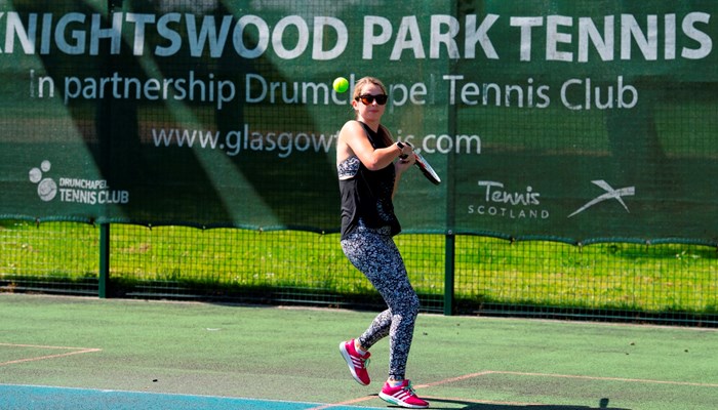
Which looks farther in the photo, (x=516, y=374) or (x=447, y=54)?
(x=447, y=54)

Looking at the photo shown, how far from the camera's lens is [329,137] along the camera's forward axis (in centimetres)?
2459

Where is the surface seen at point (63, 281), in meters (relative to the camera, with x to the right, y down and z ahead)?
(-3.03, 0.78, 26.87)

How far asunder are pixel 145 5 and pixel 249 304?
10.2 ft

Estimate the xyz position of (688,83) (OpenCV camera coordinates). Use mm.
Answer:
(2839, -1046, 22578)

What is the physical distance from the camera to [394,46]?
2414 centimetres

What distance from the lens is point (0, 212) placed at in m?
26.4

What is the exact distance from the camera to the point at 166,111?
83.6 feet

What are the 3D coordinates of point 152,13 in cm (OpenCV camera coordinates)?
(-201, -186, 2555)

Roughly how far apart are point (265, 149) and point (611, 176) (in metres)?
3.70

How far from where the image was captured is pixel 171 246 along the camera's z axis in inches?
1200

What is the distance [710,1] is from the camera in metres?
22.4

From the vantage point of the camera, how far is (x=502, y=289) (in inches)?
987

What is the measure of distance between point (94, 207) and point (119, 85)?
1.23 meters

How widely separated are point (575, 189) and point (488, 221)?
0.95 meters

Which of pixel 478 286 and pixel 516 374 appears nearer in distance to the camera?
pixel 516 374

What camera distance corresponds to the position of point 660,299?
24.5m

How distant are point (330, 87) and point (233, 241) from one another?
5.50 m

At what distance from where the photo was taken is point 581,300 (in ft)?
79.6

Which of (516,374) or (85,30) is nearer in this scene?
(516,374)

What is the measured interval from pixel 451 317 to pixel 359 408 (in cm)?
959
